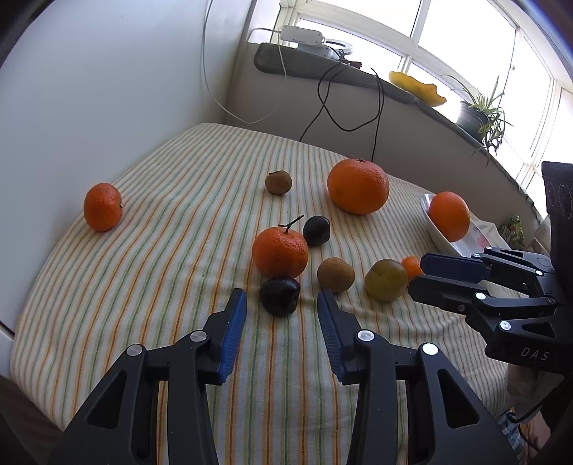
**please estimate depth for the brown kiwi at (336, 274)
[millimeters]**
about 143 millimeters

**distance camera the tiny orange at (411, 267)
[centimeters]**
about 16.7 centimeters

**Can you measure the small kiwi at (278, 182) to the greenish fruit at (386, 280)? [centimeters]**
about 13.6 centimeters

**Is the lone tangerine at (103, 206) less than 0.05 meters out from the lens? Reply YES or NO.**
NO

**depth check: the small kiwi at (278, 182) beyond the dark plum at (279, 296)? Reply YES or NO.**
YES

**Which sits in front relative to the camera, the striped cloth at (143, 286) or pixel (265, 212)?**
the striped cloth at (143, 286)

